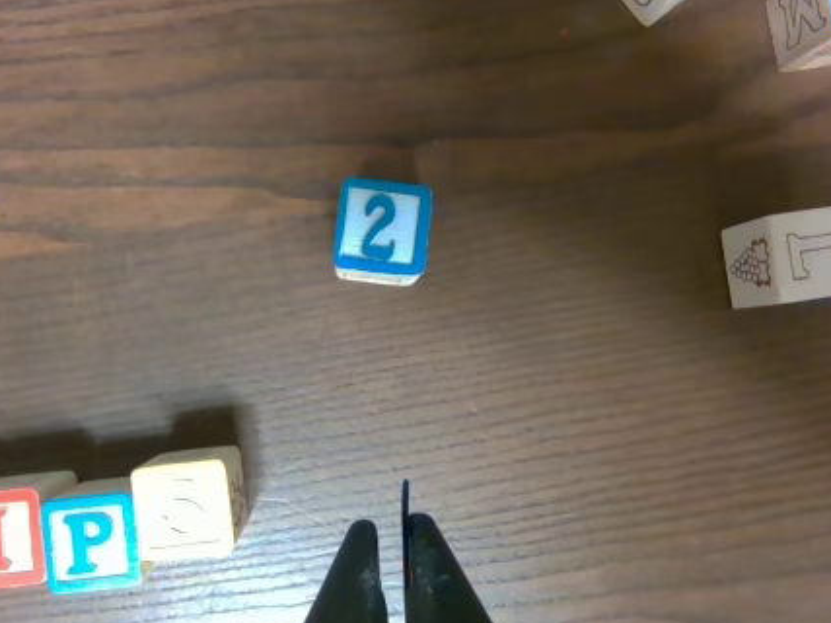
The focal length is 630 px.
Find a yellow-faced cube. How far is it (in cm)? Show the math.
Location: (191, 505)
Endpoints: (184, 453), (195, 557)
Span in pixels = sqrt((195 - 184)**2 + (557 - 453)**2) = 105 px
Real span ~ 3.3 cm
Distance = focal length * real span / span in pixels = 630 * 3.3 / 105 = 19.8 cm
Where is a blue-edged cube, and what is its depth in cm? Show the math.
Location: (86, 514)
Endpoints: (44, 542), (135, 531)
Span in pixels = sqrt((135 - 44)**2 + (542 - 531)**2) = 92 px
Real span ~ 2.8 cm
Distance = focal length * real span / span in pixels = 630 * 2.8 / 92 = 19.2 cm
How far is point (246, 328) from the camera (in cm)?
23.2
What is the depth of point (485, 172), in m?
0.24
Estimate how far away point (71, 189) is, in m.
0.23
